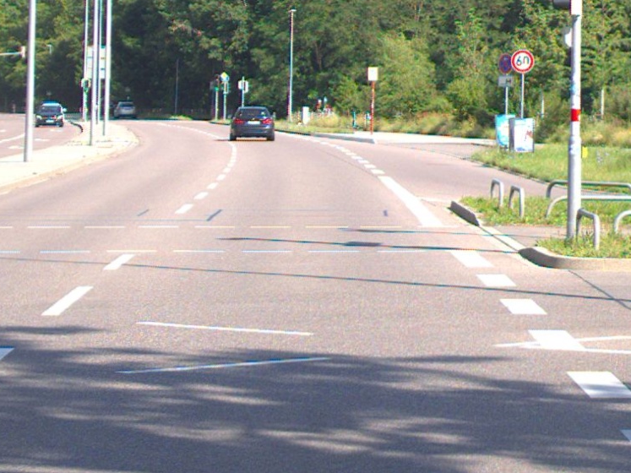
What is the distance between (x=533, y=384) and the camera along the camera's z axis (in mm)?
15698

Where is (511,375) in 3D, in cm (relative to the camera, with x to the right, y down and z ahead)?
(109, 77, 1617)

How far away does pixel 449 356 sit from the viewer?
57.1 feet

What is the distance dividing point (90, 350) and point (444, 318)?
3.63 m

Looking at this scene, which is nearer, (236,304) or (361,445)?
(361,445)

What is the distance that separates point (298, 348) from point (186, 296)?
472 centimetres

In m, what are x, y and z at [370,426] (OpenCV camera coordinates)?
(0.26, 0.89, 13.58)

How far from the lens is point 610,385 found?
51.4 feet

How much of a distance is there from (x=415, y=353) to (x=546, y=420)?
12.1 feet

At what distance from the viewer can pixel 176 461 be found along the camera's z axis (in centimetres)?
1217

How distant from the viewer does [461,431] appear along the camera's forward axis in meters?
13.5

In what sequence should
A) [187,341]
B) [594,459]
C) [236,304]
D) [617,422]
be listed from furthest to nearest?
[236,304] → [187,341] → [617,422] → [594,459]

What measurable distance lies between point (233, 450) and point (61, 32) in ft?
189

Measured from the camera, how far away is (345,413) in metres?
14.2

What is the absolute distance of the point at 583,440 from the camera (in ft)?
43.0

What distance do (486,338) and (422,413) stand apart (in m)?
4.47

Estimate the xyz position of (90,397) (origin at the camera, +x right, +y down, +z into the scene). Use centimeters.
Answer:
(-115, 81, 1485)

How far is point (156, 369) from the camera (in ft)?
54.2

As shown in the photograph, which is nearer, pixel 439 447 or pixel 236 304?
pixel 439 447

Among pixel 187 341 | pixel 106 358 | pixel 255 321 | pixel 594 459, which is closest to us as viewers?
pixel 594 459

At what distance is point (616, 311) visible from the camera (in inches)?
834

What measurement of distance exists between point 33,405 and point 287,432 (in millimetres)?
1591

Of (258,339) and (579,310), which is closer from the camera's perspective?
(258,339)
